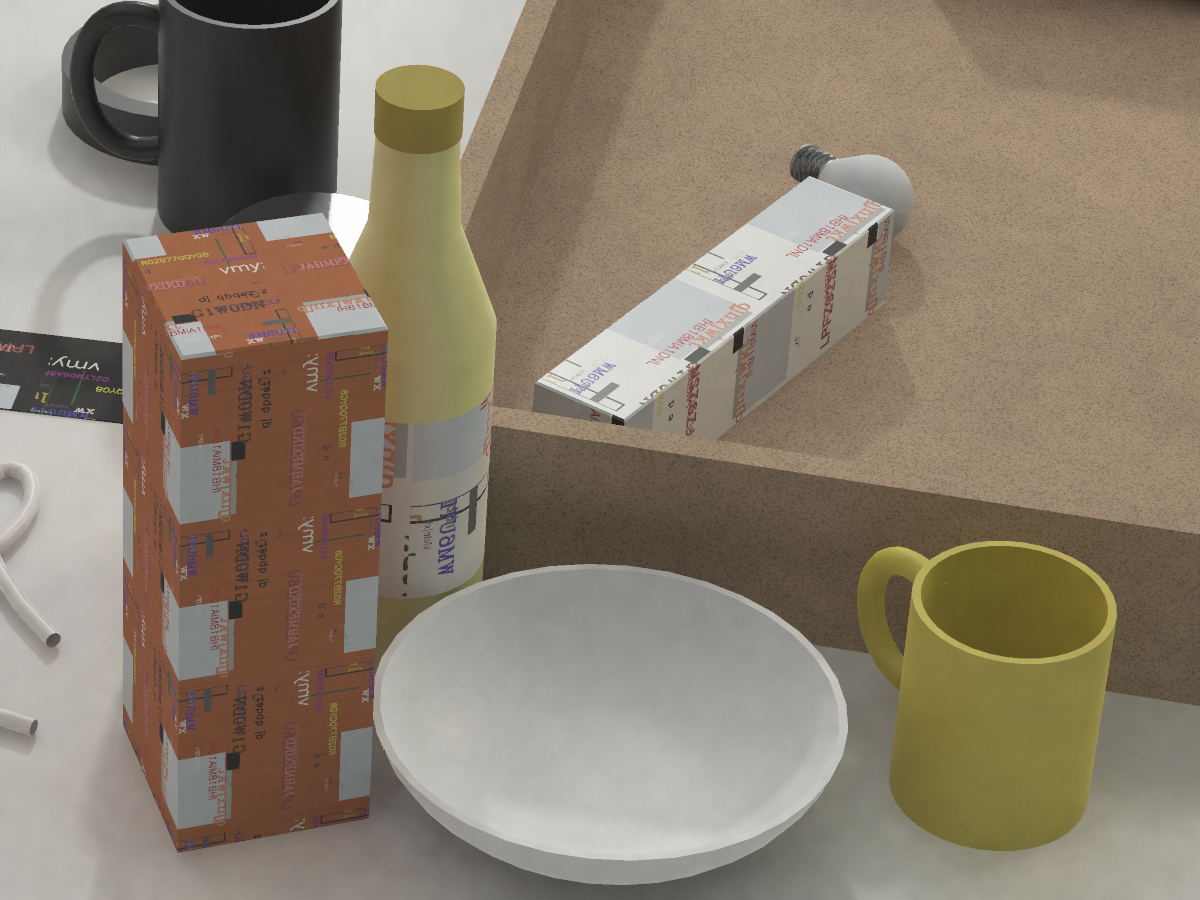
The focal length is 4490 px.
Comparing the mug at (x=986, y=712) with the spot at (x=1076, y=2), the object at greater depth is the spot at (x=1076, y=2).
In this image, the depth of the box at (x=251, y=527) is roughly 1.46 m.
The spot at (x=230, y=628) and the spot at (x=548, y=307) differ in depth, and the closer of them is the spot at (x=230, y=628).
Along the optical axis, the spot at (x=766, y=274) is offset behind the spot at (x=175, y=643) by 0.28 m.
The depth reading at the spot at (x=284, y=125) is 1.81 m.
